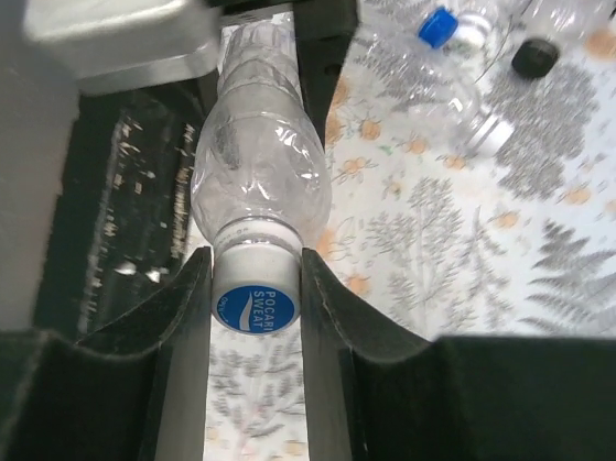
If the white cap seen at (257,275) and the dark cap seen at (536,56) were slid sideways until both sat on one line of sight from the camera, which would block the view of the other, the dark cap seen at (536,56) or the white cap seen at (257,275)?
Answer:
The white cap.
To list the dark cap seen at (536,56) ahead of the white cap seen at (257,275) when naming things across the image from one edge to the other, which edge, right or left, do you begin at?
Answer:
Right.
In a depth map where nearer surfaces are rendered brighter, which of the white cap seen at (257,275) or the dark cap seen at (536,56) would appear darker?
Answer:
The dark cap.
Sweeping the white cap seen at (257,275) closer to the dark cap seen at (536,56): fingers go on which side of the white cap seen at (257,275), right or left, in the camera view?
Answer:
Left.
